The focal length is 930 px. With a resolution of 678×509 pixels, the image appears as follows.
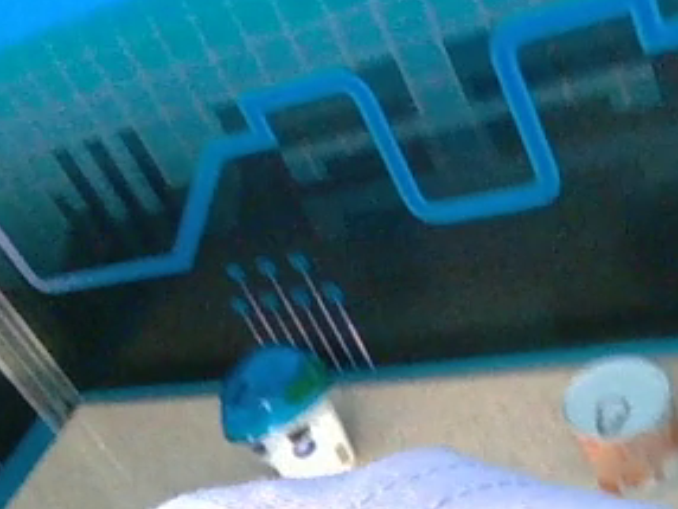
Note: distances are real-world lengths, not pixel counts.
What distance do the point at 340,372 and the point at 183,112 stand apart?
12.06 inches

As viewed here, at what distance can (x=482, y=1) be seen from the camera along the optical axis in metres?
0.641

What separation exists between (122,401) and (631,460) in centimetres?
61.7

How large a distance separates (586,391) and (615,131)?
18.8 centimetres

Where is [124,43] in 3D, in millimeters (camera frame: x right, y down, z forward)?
(-179, -176, 769)

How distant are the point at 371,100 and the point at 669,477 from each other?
1.145 feet

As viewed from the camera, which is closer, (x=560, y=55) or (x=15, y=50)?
(x=560, y=55)

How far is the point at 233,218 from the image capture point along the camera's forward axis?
33.52 inches

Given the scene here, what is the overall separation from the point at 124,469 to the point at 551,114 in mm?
554

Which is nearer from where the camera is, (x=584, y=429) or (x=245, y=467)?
(x=584, y=429)

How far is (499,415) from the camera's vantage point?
0.766 metres

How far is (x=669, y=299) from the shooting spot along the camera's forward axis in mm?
740

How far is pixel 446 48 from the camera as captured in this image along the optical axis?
2.206 feet

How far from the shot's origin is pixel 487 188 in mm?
735

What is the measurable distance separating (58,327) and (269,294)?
300mm

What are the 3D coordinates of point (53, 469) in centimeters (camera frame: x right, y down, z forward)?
(-30.5, 23.0, 99.4)

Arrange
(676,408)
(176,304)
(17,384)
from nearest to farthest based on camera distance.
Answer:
(676,408), (176,304), (17,384)

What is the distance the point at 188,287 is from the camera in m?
0.932

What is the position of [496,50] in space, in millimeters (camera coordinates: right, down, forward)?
(113, -146, 660)

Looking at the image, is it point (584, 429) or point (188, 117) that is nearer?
point (584, 429)

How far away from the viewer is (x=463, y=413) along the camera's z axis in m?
0.787

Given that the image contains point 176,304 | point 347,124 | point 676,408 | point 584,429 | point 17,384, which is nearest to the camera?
point 584,429

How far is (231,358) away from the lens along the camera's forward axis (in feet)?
3.203
